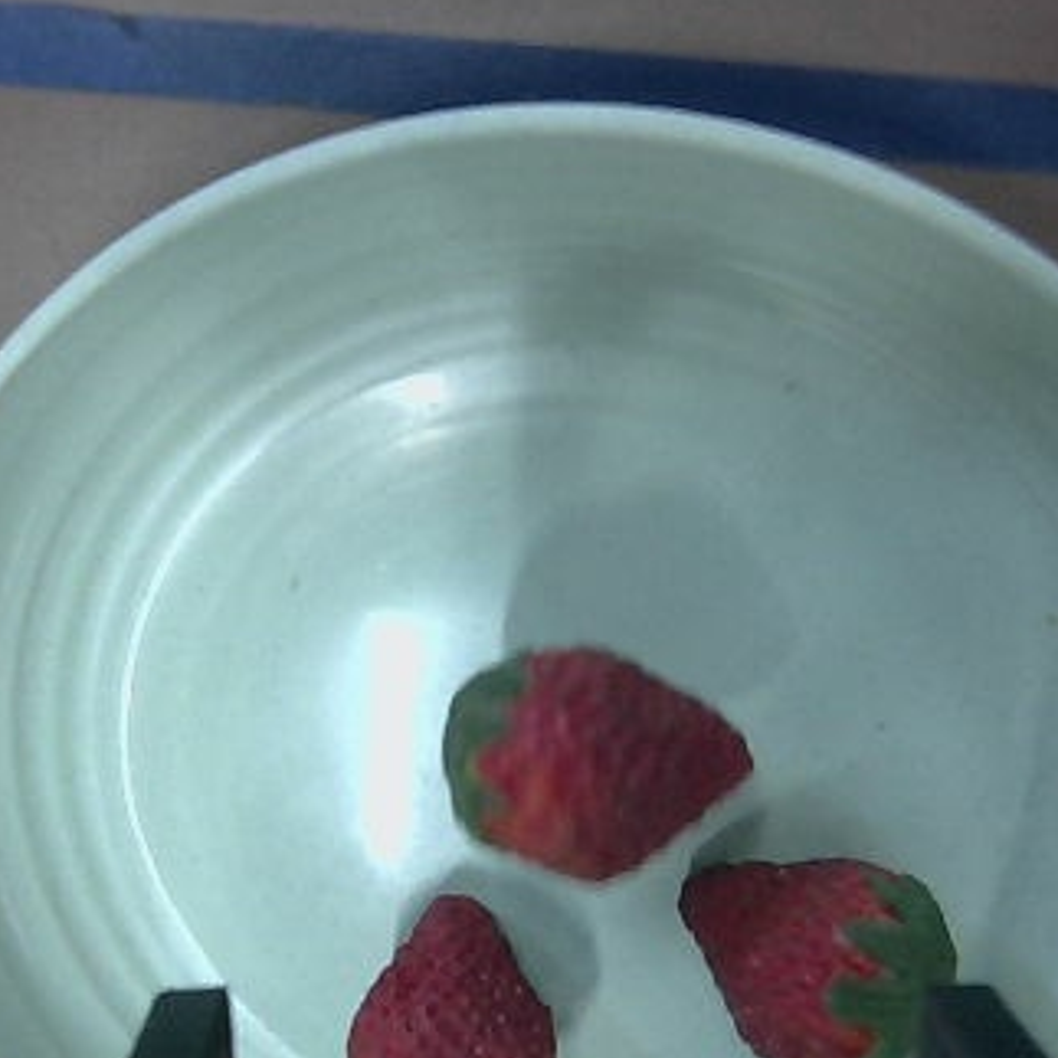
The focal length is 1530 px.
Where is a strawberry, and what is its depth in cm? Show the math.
Pixel: (581, 758)
Endpoints: (453, 700), (693, 820)
Apparent span = sqrt((693 - 453)**2 + (820 - 700)**2) = 268 px
Real span ~ 3.6 cm
Distance = focal length * real span / apparent span = 1530 * 3.6 / 268 = 20.6 cm
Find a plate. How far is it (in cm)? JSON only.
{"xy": [443, 394], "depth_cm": 20.3}
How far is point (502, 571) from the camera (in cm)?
21.3
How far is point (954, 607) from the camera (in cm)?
20.3
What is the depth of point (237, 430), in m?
0.207
